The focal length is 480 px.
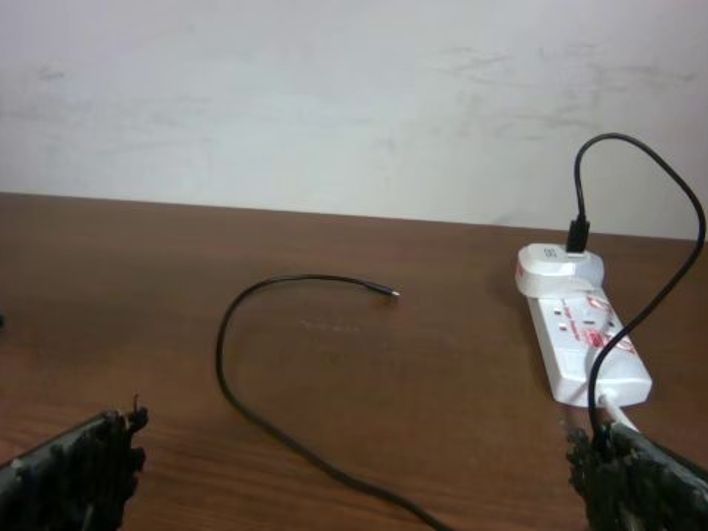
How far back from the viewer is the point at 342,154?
24.38 inches

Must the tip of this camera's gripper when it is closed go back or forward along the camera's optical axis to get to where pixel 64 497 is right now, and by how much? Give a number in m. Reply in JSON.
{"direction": "back", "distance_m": 0.020}

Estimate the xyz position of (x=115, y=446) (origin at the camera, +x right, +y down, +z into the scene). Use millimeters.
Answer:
(-44, 33, 89)

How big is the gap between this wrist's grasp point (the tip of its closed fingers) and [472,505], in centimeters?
22.1

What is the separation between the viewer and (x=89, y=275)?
1.728 ft

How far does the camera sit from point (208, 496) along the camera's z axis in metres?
0.286

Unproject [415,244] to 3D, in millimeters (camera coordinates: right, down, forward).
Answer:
(74, -26, 579)

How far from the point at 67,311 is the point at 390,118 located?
41.0cm

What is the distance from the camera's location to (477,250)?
0.564 metres

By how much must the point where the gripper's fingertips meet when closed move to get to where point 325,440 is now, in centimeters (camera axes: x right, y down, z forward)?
(-2.1, 8.2, 22.6)

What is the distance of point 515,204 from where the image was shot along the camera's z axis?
0.604 metres

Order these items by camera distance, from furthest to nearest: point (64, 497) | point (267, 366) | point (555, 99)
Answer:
point (555, 99) > point (267, 366) > point (64, 497)

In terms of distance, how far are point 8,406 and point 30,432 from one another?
1.62 inches

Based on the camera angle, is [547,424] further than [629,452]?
Yes

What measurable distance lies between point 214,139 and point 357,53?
0.225 metres

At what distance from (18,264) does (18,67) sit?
29.7cm

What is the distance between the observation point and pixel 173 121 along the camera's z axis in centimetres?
64.6

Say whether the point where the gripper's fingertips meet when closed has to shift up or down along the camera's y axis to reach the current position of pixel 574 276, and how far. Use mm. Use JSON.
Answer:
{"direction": "up", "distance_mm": 25}

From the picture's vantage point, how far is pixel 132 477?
0.317 feet

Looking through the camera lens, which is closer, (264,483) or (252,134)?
(264,483)

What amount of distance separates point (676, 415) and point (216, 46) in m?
0.603

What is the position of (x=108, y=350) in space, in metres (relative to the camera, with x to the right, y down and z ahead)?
(-0.209, 0.072, 0.410)

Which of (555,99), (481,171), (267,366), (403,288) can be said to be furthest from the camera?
(481,171)

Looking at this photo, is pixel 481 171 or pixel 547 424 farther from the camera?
pixel 481 171

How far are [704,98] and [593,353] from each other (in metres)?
0.346

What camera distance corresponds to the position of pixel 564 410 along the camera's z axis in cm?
33.8

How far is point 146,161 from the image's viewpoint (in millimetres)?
682
